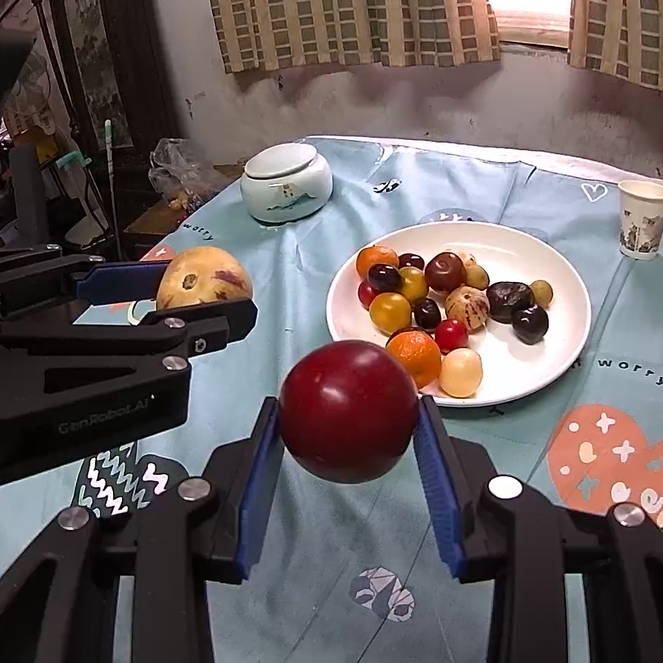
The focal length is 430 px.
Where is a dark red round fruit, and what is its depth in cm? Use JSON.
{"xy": [349, 410], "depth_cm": 9.8}
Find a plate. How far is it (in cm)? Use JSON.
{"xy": [562, 278], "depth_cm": 39.7}
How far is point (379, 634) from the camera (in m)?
0.212
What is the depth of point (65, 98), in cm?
151.4
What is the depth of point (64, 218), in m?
2.338
